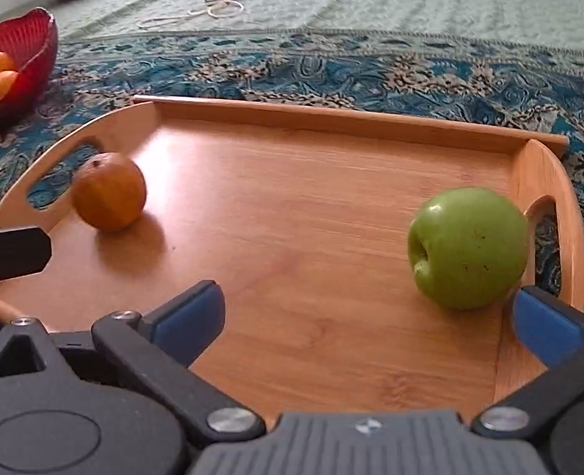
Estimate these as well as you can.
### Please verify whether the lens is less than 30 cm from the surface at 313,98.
Nope.

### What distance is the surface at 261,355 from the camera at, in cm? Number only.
22.0

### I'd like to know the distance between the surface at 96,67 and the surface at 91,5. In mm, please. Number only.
619

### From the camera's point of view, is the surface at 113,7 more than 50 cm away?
Yep.

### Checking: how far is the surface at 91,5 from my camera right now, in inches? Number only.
40.4

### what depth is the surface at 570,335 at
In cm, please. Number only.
8.9

